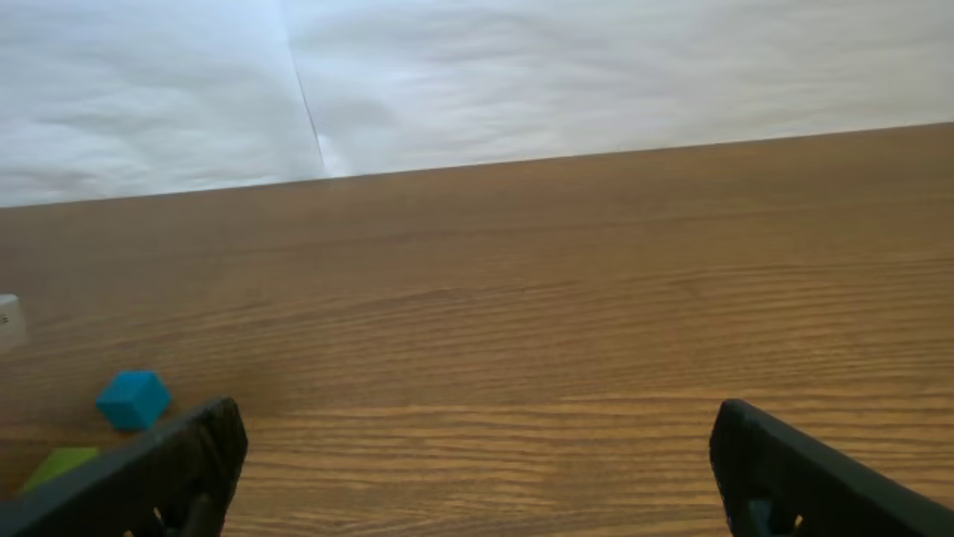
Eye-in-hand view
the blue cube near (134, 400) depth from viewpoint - 313 millimeters
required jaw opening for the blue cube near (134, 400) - 39 millimeters
